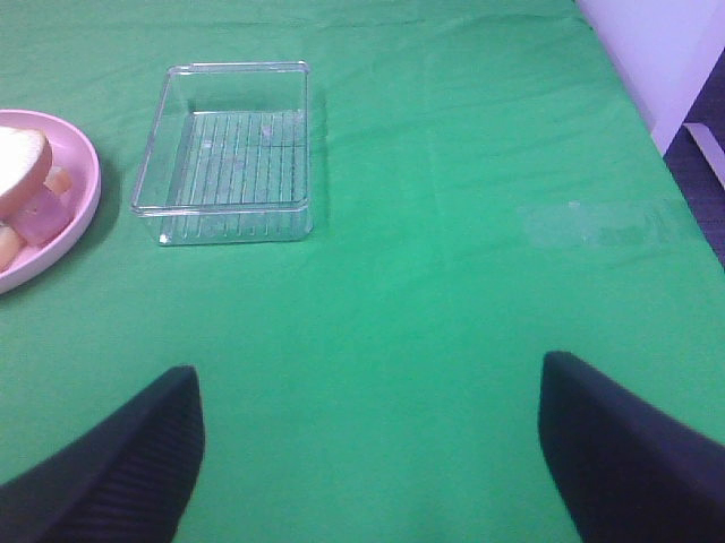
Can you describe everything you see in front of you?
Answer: I see a green surface with an empty wire basket or rack standing near the top, left of centre. At the left edge is part of a pink plate holding a piece that looks like bread, along with some pink and tan items. Two dark, blurry gripper fingers reach in from the bottom corners, and there is a pale lilac strip at the upper right.
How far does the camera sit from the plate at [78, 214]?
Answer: 439 millimetres
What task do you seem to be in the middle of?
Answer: It isn't clear, but with my gripper open and empty, I may be about to move food between the plate and the wire basket.
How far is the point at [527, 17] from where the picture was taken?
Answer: 688 millimetres
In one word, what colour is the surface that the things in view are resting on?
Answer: Green
